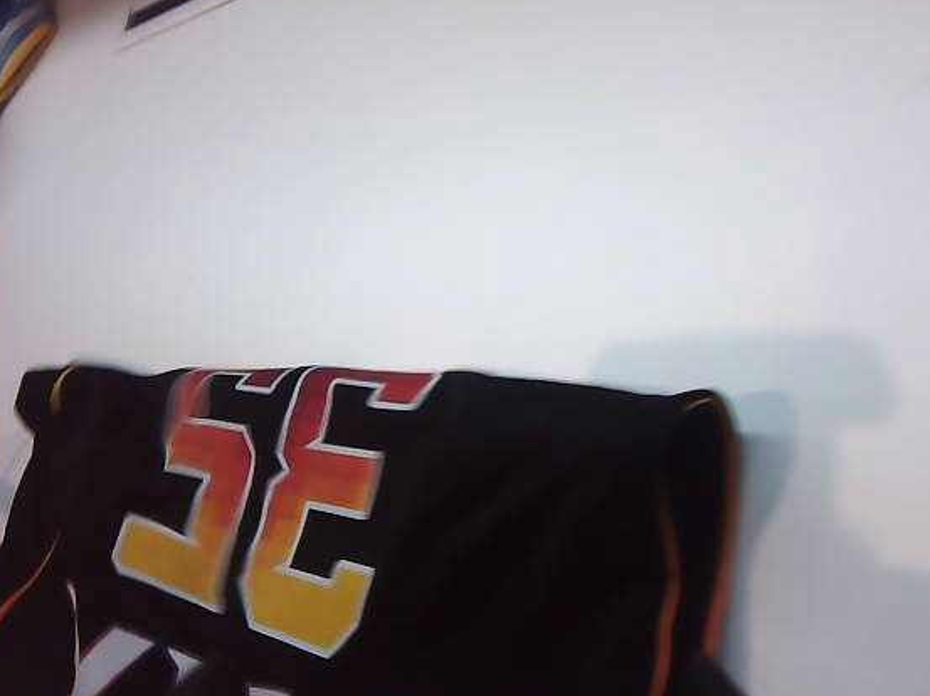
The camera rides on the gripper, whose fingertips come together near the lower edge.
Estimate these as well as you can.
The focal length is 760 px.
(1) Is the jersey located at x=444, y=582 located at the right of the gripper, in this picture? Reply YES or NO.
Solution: NO.
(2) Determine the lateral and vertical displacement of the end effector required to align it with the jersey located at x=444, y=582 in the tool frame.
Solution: Move the gripper 0.9 in to the left and 3.8 in down.
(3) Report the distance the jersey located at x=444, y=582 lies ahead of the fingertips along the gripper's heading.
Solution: 4.4 in from the fingertips.
